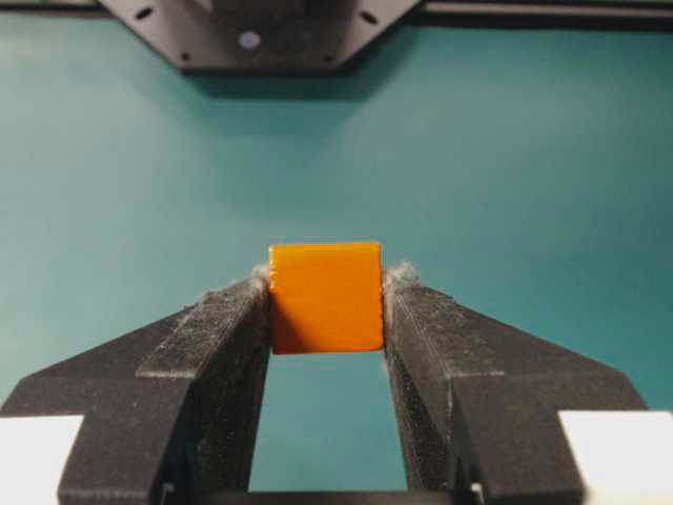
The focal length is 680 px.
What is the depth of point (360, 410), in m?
0.31
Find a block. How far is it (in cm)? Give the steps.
Position in the image: (326, 297)
Endpoints: (325, 243), (327, 353)
Apparent size = √((327 - 325)² + (353 - 243)²) = 110 px
Real size ≈ 2.5 cm
Depth = focal length × real size / apparent size = 680 × 2.5 / 110 = 15.5 cm
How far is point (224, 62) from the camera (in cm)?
35.7
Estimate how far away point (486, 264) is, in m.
0.35
